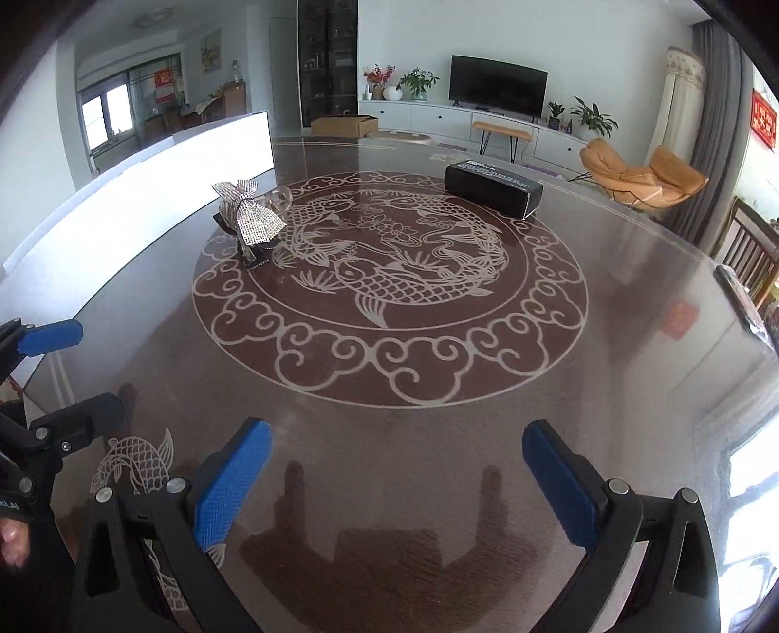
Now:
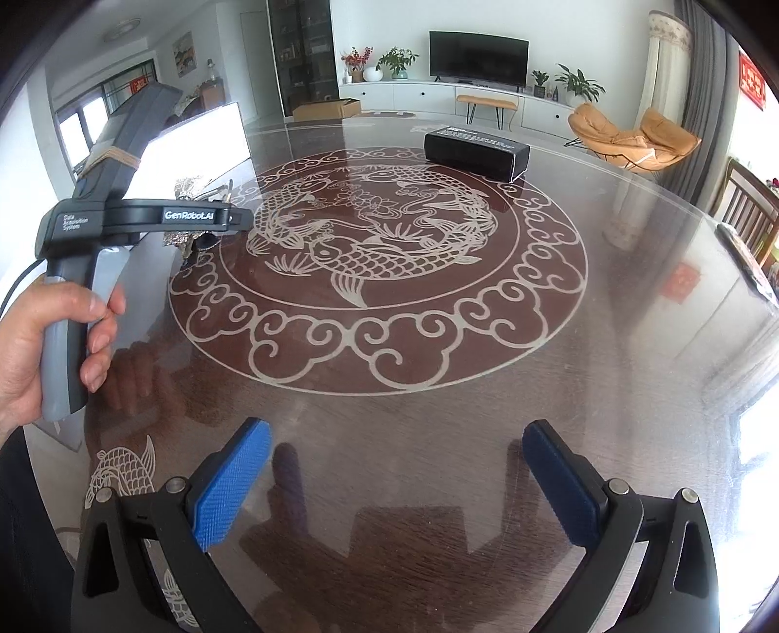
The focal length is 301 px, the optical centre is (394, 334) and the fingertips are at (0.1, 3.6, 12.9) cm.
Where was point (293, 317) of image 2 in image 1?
[319, 330]
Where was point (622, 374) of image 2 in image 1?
[615, 405]
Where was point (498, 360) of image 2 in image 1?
[503, 385]
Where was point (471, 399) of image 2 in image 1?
[477, 417]
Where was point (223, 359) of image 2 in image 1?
[249, 363]
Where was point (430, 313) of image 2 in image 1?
[445, 339]
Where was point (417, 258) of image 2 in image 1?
[434, 286]
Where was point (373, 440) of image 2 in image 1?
[389, 448]
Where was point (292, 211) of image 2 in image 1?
[317, 228]
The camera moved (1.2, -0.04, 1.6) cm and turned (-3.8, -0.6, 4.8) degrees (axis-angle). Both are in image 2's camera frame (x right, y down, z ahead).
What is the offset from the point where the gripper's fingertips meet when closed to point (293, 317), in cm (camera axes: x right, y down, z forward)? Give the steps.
In image 1: (319, 330)
Lens distortion: too large to triangulate
Estimated depth ≈ 15.9 cm
Right of the camera ≈ -5.6 cm
Down from the camera ≈ -1.0 cm
Offset = (right, down, depth) − fingertips = (-5.6, -1.0, 15.9) − (0.1, 3.6, 12.9) = (-5.7, -4.6, 3.0) cm
Would the fingertips close on that exact spot? no
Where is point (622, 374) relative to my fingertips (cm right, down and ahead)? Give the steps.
In image 1: (615, 405)
Lens distortion: too large to triangulate
Estimated depth ≈ 12.7 cm
Right of the camera ≈ 12.3 cm
Down from the camera ≈ 2.2 cm
Offset = (right, down, depth) − fingertips = (12.3, 2.2, 12.7) − (0.1, 3.6, 12.9) = (12.2, -1.4, -0.2) cm
Would the fingertips close on that exact spot? no
